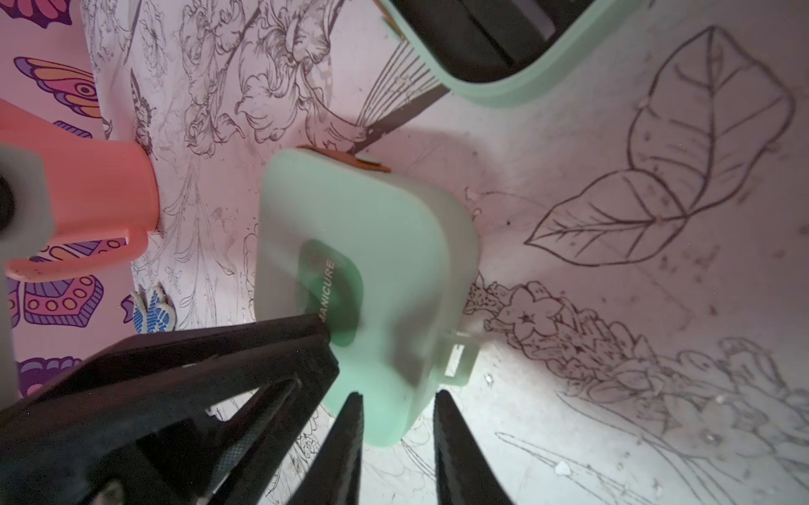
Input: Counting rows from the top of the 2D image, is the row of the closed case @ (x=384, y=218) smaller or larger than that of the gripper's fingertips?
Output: smaller
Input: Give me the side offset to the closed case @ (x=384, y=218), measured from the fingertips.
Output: left by 0.006 meters
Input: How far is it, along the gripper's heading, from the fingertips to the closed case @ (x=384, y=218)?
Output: 0.032 meters
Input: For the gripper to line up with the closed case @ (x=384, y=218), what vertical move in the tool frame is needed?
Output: up by 0.051 meters
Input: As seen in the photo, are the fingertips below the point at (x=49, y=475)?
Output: no
